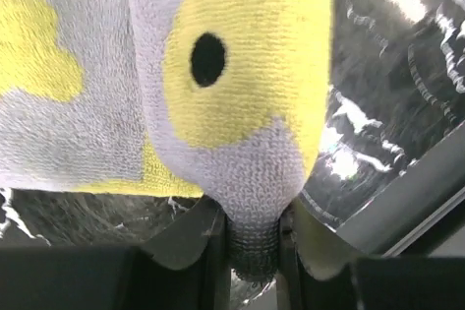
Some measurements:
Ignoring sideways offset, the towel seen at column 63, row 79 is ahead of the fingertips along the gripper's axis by 34 millimetres.
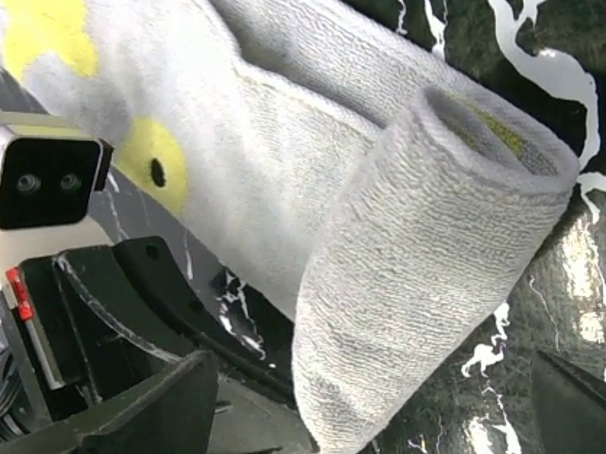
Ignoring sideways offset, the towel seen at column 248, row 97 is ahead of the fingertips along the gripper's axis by 116 millimetres.
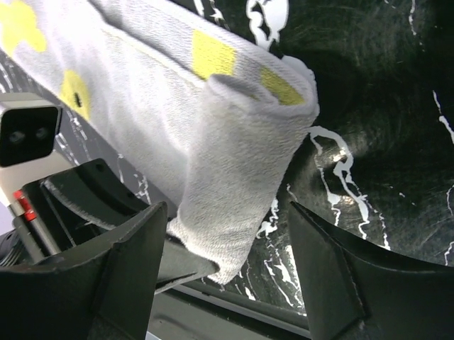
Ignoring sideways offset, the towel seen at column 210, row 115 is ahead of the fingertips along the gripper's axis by 24 millimetres.
